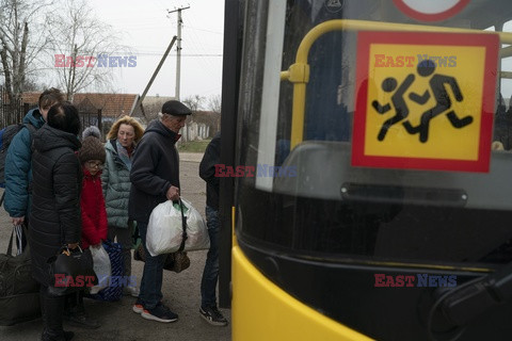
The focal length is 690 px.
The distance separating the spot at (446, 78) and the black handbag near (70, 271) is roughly 3.03 m.
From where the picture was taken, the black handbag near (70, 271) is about 4.93 m away.
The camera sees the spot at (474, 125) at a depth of 3.20 m.
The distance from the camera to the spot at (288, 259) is 3.27 m.
